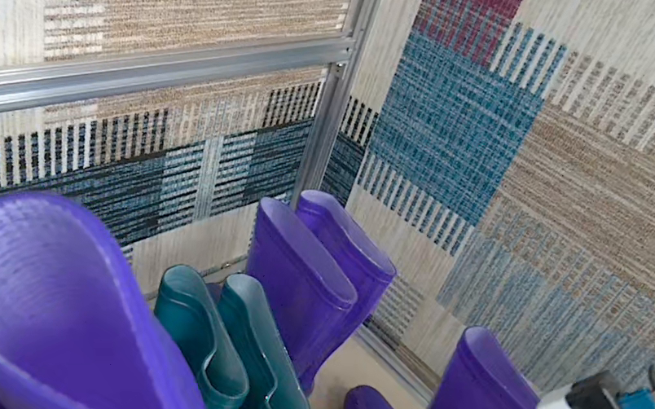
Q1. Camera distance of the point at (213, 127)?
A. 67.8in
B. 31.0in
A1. B

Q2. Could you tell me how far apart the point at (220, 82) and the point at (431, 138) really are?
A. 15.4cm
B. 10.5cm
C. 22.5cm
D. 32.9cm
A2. D

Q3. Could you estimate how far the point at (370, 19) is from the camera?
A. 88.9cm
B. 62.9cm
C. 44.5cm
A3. A

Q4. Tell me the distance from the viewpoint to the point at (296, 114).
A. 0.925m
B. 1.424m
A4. A

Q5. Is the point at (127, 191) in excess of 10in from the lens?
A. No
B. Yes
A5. B

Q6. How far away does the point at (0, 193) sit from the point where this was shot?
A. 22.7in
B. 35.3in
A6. A

